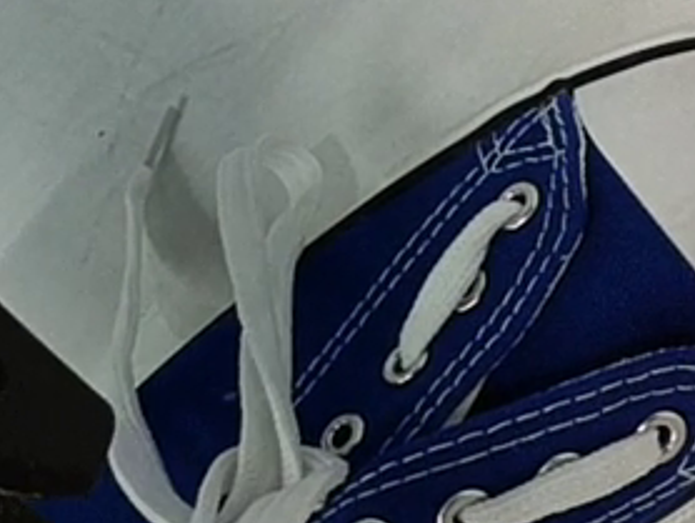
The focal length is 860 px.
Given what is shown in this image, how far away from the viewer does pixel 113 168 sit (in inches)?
8.99

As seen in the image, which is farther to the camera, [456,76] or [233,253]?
[456,76]

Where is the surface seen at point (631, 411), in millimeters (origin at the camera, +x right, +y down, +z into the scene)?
(45, 24, 132)

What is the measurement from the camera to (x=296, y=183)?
18.5cm

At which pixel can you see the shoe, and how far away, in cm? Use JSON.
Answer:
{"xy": [581, 316], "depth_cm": 14.3}

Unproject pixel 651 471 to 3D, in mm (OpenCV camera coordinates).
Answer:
(50, 35, 133)

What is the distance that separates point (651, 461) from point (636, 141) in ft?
0.182

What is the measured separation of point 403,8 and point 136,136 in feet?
0.263

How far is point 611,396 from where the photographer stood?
0.432ft

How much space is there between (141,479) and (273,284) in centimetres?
4.7

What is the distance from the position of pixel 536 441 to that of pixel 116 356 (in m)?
0.118

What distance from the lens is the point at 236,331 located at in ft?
0.577

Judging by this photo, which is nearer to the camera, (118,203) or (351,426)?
(351,426)

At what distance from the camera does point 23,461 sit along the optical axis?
0.091m

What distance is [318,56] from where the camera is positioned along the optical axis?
8.48 inches

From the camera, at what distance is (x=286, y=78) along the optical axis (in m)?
0.217

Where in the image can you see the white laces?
(256, 316)

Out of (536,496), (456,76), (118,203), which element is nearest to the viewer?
(536,496)

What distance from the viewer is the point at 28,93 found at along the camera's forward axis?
244 mm
